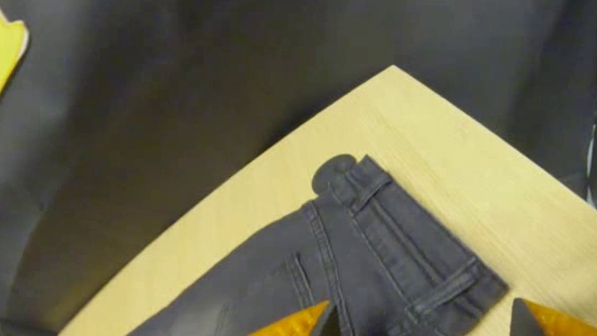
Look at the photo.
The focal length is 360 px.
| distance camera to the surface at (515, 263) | 0.153 metres. |
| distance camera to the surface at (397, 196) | 0.244 metres. |
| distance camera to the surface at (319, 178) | 0.321 metres. |
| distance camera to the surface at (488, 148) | 0.221 metres. |
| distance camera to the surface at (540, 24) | 0.387 metres. |
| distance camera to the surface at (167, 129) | 0.404 metres. |
